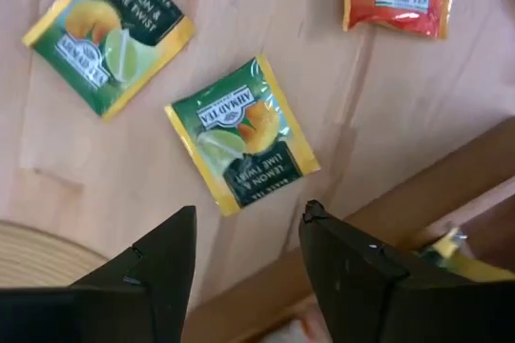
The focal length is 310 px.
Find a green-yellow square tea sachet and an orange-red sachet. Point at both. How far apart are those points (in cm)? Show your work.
Green-yellow square tea sachet: pixel (236, 124), depth: about 18.0 cm
Orange-red sachet: pixel (418, 17), depth: about 16.7 cm
Gap in the image plane: about 11.4 cm
Depth gap = 18.0 - 16.7 = 1.3 cm
Total distance = sqrt(gap in the image plane^2 + depth gap^2) = sqrt(11.4^2 + 1.3^2) = 11.5 cm
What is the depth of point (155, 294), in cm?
6.1
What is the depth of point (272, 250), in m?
0.202
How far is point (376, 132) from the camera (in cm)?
18.6
